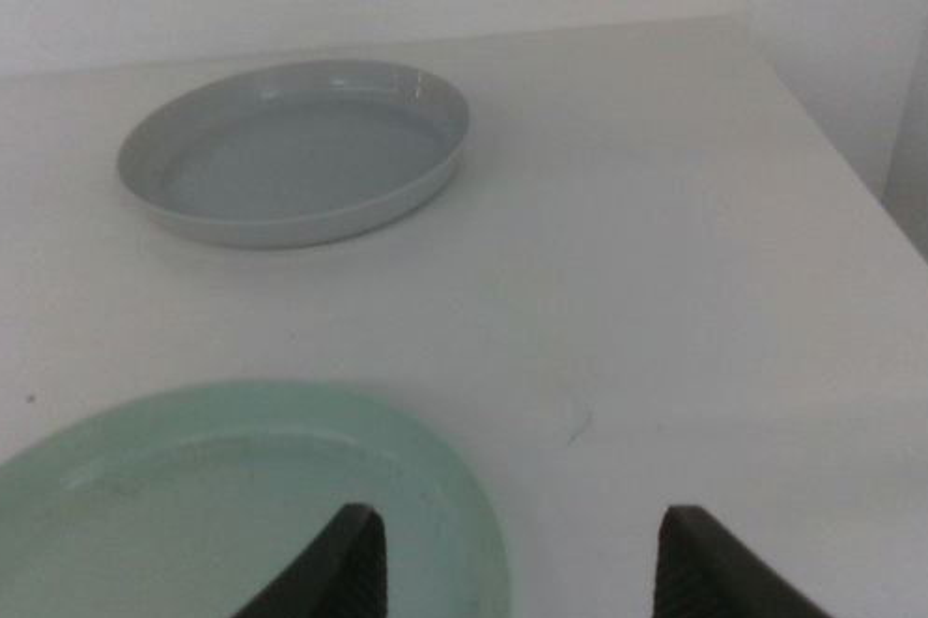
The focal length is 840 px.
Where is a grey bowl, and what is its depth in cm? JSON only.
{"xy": [295, 152], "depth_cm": 47.6}
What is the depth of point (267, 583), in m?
0.090
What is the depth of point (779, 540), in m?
0.264
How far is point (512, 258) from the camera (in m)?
0.387
